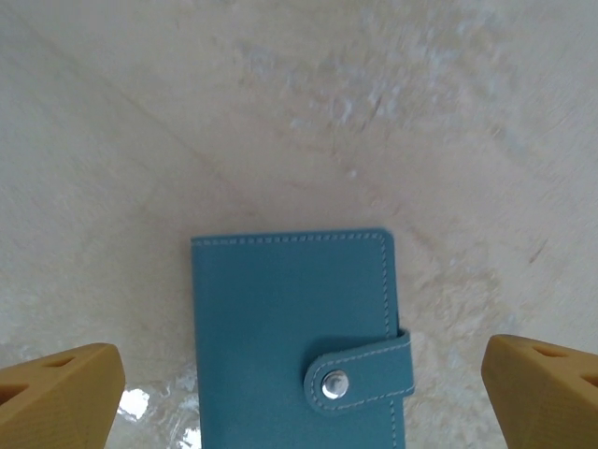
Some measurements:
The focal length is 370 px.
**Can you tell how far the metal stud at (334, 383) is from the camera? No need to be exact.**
Around 13 cm

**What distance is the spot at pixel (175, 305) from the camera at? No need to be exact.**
Around 14 cm

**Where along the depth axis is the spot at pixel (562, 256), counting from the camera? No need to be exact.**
Around 17 cm

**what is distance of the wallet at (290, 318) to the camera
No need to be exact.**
Around 13 cm

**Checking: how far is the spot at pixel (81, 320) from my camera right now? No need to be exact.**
Around 13 cm

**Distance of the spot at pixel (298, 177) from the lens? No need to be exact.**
Around 15 cm

